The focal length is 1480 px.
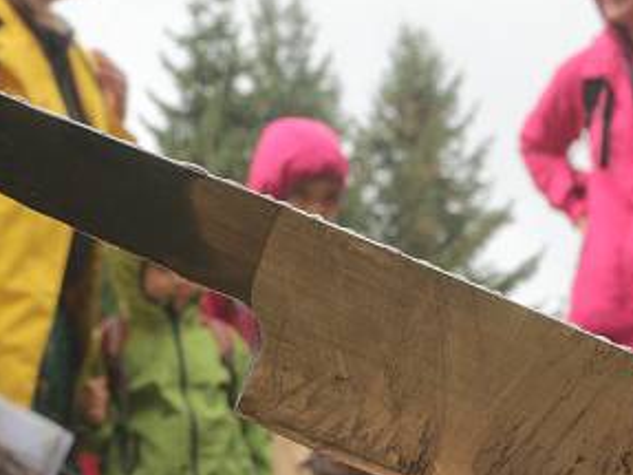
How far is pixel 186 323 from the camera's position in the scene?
4527 millimetres

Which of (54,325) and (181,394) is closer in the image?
(54,325)

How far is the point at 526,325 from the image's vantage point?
2.83 feet

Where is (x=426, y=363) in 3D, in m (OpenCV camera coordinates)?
(0.06, 0.07, 0.86)

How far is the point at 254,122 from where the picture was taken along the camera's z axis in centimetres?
2619

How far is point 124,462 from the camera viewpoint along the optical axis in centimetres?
428

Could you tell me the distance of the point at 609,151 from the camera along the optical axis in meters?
4.45

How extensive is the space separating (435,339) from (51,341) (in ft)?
8.58

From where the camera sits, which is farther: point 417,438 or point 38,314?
point 38,314

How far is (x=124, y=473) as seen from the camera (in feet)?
14.0

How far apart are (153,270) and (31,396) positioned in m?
1.23

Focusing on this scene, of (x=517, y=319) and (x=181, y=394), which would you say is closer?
(x=517, y=319)

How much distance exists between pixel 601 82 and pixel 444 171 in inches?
1007

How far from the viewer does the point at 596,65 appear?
15.3 feet

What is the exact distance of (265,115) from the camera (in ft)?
84.8

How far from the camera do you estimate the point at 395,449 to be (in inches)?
34.1

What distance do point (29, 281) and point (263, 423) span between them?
241cm

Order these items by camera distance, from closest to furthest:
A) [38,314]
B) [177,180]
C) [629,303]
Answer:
[177,180] → [38,314] → [629,303]

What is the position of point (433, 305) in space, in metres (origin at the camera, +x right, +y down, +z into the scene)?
(0.07, 0.04, 0.86)

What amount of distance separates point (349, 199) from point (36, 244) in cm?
2348

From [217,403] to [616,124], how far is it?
4.79 ft

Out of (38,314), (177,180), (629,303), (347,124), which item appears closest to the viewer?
(177,180)

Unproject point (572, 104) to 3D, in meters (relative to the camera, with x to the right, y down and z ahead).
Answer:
(0.85, -0.44, 4.91)
